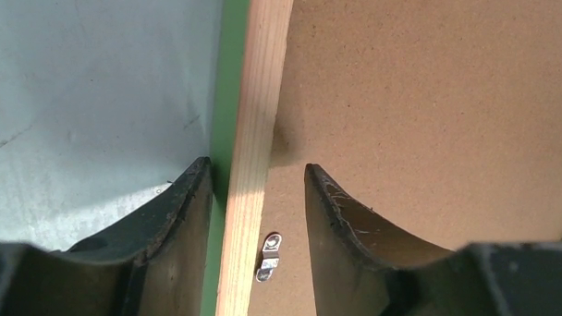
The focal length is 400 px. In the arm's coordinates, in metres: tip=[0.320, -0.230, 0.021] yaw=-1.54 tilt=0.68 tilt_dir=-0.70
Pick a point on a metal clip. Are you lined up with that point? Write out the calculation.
Metal clip: pixel (270, 257)
Going straight down, the gripper lands at: (263, 172)
Offset right in the image ≈ 0.007 m
Offset up in the image ≈ -0.049 m
Image right, in the arm's axes = (cos(yaw), sin(yaw)) = (cos(-1.54), sin(-1.54)) = (0.031, -1.000)
Image up, in the arm's axes = (-sin(yaw), cos(yaw)) = (1.000, 0.031)
Move = offset right × image right + offset up × image up = 0.007 × (0.031, -1.000) + (-0.049) × (1.000, 0.031) = (-0.049, -0.009) m
Goal = tip + move = (0.320, -0.230) + (-0.049, -0.009) = (0.271, -0.239) m
Distance to move = √((-0.049)² + (-0.009)²) = 0.050 m
Lined up (within 0.02 m)? 0.050 ≥ 0.02, so no
